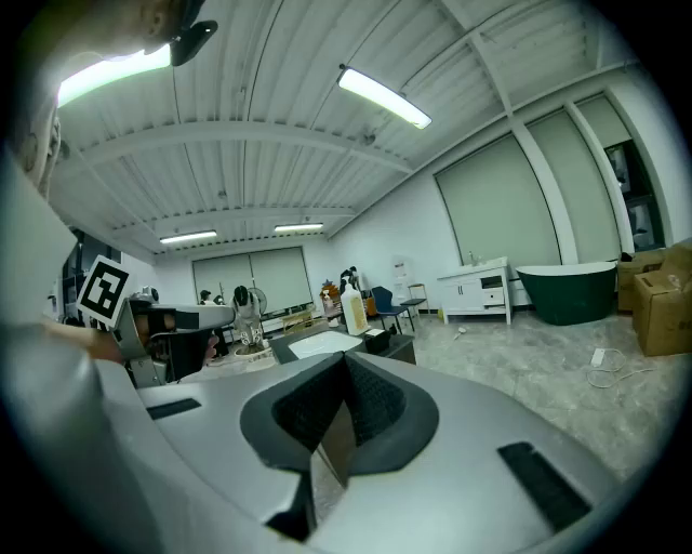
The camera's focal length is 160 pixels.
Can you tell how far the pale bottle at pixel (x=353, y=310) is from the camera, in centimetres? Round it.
Around 81 centimetres.
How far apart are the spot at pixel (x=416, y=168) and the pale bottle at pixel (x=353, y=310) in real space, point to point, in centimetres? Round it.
Close to 303 centimetres.
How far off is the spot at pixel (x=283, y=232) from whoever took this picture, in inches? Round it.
Approximately 183 inches.
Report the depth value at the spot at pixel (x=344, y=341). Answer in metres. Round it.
0.81 metres or so.
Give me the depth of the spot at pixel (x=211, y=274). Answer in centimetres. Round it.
380 centimetres, roughly.
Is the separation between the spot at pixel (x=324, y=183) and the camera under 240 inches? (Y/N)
Y
